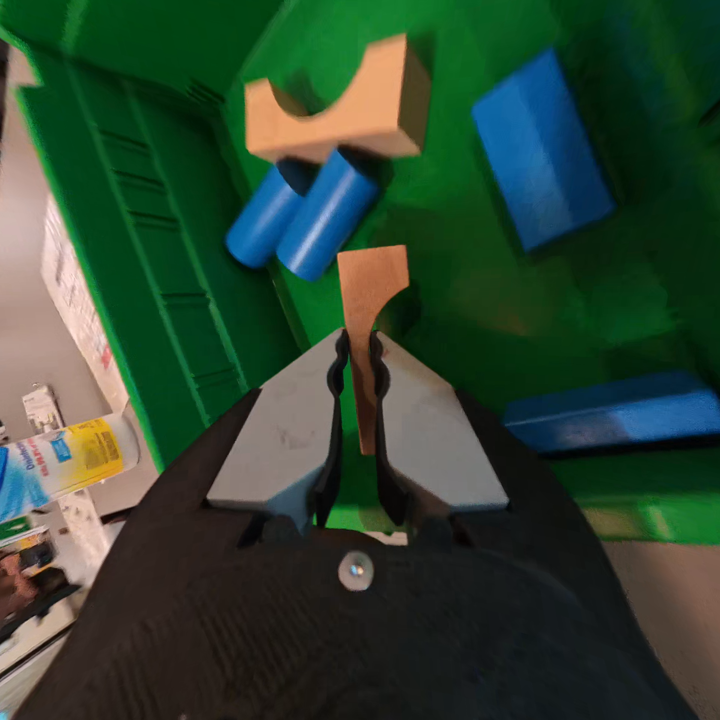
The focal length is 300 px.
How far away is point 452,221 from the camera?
145mm

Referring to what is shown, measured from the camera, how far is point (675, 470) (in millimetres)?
92

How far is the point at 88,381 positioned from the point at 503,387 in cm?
59.5

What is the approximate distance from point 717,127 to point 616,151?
52 mm

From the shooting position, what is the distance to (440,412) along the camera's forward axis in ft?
0.286

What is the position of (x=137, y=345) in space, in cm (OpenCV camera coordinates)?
(-10.7, -0.7, 14.5)

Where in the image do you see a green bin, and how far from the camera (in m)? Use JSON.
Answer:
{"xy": [487, 311], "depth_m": 0.144}

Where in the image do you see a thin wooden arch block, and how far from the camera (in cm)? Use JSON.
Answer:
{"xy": [370, 296], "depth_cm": 12.8}

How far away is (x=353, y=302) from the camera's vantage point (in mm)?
129

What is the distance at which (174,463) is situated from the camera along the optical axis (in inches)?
2.82

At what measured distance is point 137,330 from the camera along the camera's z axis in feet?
0.480

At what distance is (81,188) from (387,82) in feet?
0.493

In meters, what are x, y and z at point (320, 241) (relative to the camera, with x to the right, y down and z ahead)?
(-0.020, -0.060, 0.154)

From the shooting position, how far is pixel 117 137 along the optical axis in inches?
6.42

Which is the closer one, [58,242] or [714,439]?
[714,439]

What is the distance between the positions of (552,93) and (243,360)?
0.597ft

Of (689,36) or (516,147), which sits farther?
(516,147)

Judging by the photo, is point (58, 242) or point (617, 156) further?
point (58, 242)

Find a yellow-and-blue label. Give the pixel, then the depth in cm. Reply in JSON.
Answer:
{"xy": [66, 463], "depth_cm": 35.7}

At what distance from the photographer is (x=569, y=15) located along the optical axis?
0.102 m
